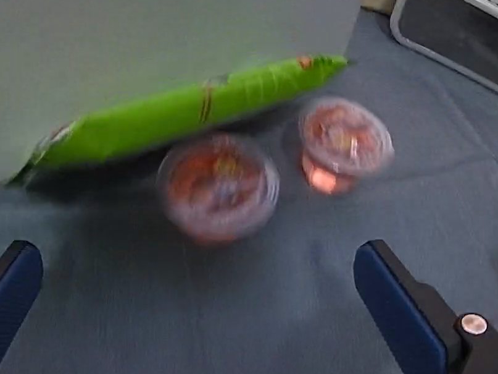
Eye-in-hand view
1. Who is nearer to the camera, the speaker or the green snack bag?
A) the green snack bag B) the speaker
A)
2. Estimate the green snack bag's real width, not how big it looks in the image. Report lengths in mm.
16 mm
